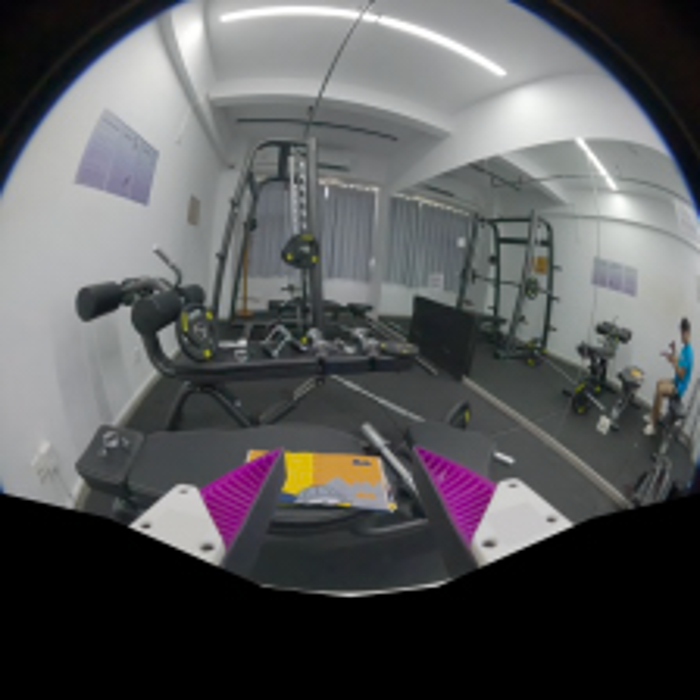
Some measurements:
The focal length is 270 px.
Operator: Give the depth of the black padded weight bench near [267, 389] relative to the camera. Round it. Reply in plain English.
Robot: The distance from the camera to the black padded weight bench near [267, 389] is 2.2 m.
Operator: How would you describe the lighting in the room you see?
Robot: Bright, from ceiling strip lights
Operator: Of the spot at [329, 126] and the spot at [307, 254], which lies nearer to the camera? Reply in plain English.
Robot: Checking the spot at [329, 126] against the spot at [307, 254], the one with less depth is the spot at [307, 254].
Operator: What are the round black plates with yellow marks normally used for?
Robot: Adding weight for strength training
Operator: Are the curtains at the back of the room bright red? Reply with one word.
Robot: No
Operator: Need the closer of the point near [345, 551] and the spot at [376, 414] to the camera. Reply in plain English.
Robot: In the depth comparison of the point near [345, 551] and the spot at [376, 414], the closer one is the point near [345, 551].
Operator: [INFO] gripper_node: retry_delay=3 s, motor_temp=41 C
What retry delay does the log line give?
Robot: The log line gives a retry delay of 3 seconds.
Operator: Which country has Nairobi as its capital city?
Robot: Nairobi is the capital city of Kenya.
